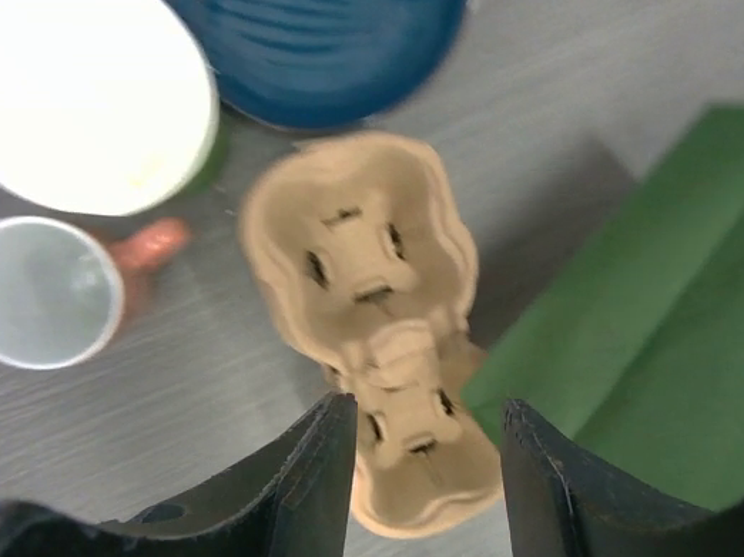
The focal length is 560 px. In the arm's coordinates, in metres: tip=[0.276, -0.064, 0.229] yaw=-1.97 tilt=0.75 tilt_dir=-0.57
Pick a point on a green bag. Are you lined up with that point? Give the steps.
Green bag: pixel (709, 348)
Where the gripper would land, going straight down: (387, 330)
Error right in the picture ≈ 0.123 m
Error up in the picture ≈ 0.002 m
Picture right, in the arm's axes = (cos(yaw), sin(yaw)) = (cos(-1.97), sin(-1.97)) = (-0.389, -0.921)
Picture up, in the arm's axes = (-sin(yaw), cos(yaw)) = (0.921, -0.389)
Move = error right * picture right + error up * picture up = 0.123 * (-0.389, -0.921) + 0.002 * (0.921, -0.389) = (-0.046, -0.114) m
Goal = tip + move = (0.276, -0.064) + (-0.046, -0.114) = (0.230, -0.178) m
Length of the move = sqrt((-0.046)^2 + (-0.114)^2) = 0.123 m
Lined up (within 0.02 m)? 0.123 >= 0.02, so no
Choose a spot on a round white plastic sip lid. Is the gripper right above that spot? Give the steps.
Round white plastic sip lid: pixel (100, 103)
Where the gripper would land, going straight down: (387, 330)
Error right in the picture ≈ -0.108 m
Error up in the picture ≈ 0.094 m
Picture right, in the arm's axes = (cos(yaw), sin(yaw)) = (cos(-1.97), sin(-1.97)) = (-0.389, -0.921)
Picture up, in the arm's axes = (-sin(yaw), cos(yaw)) = (0.921, -0.389)
Move = error right * picture right + error up * picture up = -0.108 * (-0.389, -0.921) + 0.094 * (0.921, -0.389) = (0.129, 0.063) m
Goal = tip + move = (0.276, -0.064) + (0.129, 0.063) = (0.405, -0.001) m
Length of the move = sqrt(0.129^2 + 0.063^2) = 0.144 m
Lined up (within 0.02 m)? 0.144 >= 0.02, so no
